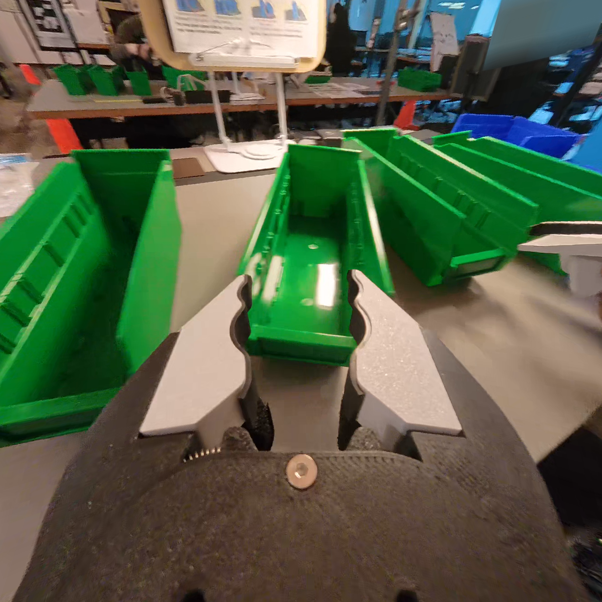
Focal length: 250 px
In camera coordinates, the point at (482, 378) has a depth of 24 centimeters.
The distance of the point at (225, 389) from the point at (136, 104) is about 183 centimeters.
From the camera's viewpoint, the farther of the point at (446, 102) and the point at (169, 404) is the point at (446, 102).
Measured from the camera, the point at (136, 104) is 132 centimeters away.
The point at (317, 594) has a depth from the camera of 4 centimeters.
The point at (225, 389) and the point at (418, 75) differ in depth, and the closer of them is the point at (225, 389).
